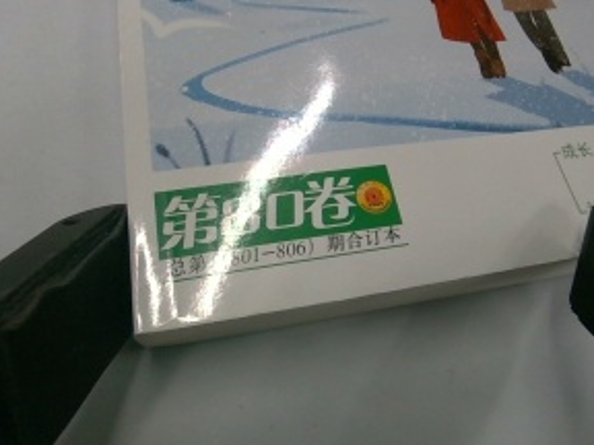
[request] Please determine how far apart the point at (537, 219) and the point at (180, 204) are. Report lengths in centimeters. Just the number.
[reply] 7
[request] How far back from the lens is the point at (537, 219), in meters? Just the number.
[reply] 0.09
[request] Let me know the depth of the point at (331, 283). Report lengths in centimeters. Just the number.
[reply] 8
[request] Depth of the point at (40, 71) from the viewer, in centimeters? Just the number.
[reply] 12
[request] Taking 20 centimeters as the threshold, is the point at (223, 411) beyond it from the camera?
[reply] no
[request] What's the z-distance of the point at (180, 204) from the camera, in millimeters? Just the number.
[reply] 88
